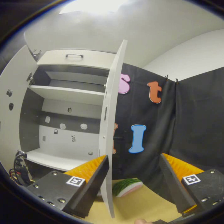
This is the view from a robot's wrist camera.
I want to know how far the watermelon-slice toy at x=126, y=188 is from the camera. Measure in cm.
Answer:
65.3 centimeters.
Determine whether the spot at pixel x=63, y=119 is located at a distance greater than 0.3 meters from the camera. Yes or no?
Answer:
Yes.
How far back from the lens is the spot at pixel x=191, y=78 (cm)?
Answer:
76.7 centimeters.
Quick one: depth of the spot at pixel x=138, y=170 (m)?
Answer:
0.827 meters.
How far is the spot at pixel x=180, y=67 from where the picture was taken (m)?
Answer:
1.114 meters.
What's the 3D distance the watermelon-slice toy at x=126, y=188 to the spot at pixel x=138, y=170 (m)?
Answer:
0.255 meters.
